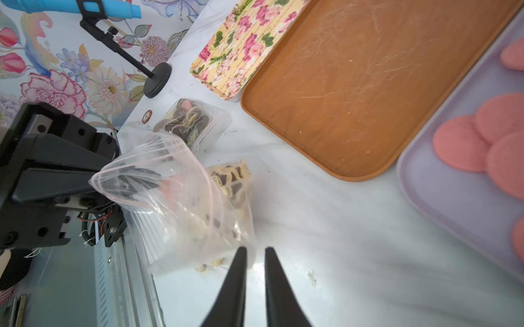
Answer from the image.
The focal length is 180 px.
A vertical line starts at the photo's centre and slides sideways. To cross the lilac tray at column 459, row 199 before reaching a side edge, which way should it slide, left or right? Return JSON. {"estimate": "right"}
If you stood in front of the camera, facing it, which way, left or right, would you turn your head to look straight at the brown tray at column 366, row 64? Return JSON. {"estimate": "left"}
